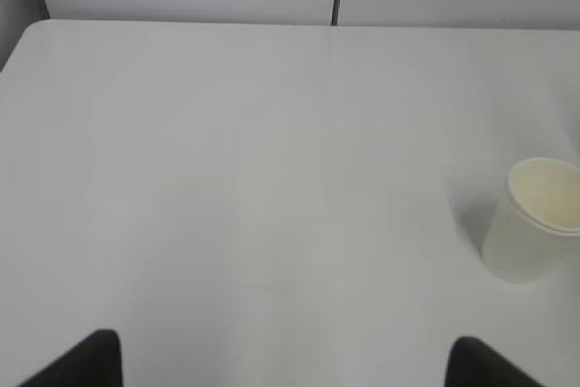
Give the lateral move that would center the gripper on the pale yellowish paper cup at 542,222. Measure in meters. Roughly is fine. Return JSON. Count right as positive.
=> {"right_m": 0.18}
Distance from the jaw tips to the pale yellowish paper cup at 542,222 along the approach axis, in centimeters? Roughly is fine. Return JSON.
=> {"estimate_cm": 23}
